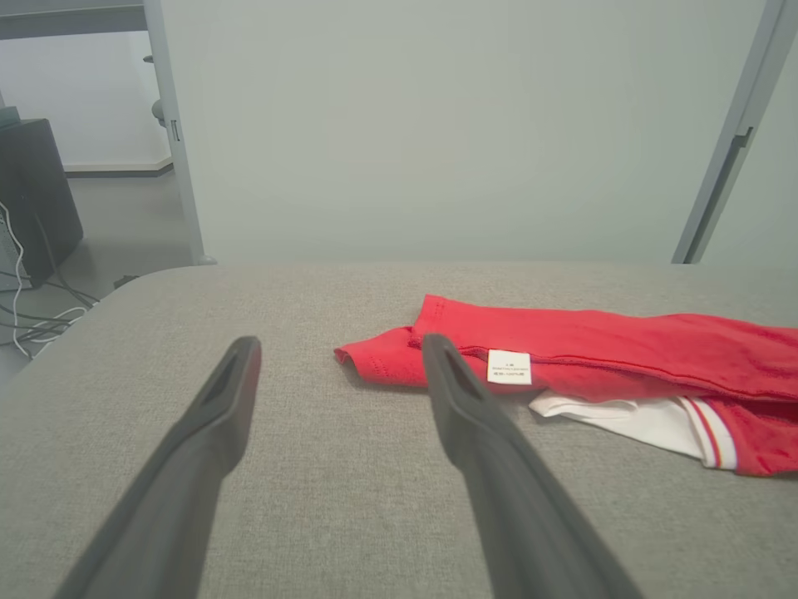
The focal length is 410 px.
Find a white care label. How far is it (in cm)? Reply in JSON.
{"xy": [509, 363], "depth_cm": 27.1}
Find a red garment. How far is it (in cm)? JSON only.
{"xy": [782, 383], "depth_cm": 25.5}
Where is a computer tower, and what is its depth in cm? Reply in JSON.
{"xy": [17, 146], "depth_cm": 122.7}
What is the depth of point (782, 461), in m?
0.229
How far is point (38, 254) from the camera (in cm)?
133.0
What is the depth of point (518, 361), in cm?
27.0
